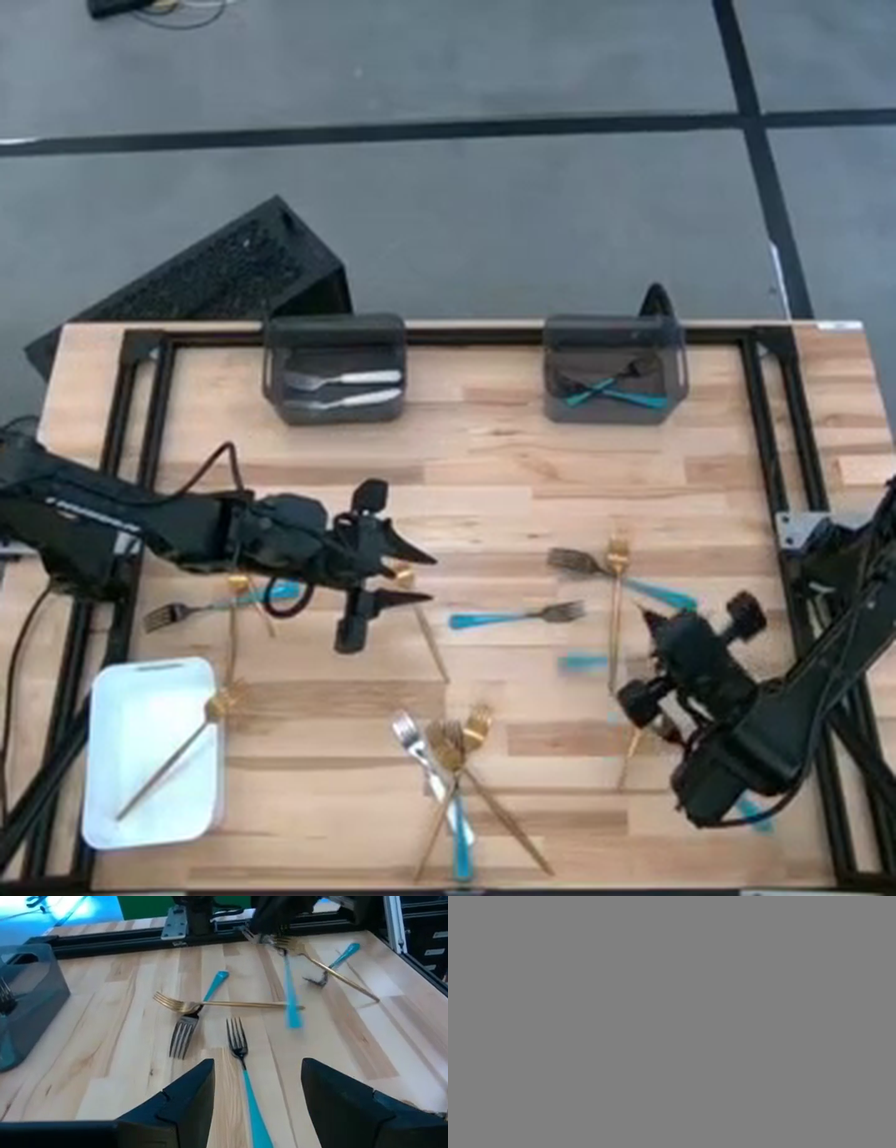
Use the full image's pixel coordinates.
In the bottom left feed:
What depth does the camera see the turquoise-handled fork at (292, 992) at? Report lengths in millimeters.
397 millimeters.
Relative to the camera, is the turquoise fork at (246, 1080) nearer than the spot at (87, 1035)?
Yes.
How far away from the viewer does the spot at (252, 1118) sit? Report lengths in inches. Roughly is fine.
10 inches.
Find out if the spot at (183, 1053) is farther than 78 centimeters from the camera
No.
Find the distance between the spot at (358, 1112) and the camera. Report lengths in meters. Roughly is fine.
0.06 meters.
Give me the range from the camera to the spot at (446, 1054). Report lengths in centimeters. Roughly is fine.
29 centimeters.
